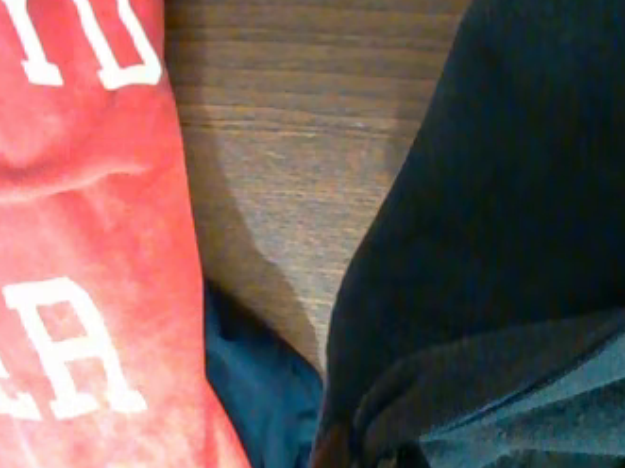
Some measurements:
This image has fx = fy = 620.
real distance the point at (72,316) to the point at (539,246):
14.5 centimetres
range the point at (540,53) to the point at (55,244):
15.1 centimetres
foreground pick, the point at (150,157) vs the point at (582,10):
the point at (582,10)
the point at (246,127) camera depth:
19.4 centimetres
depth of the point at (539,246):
16.9 centimetres
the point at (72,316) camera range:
20.1 centimetres
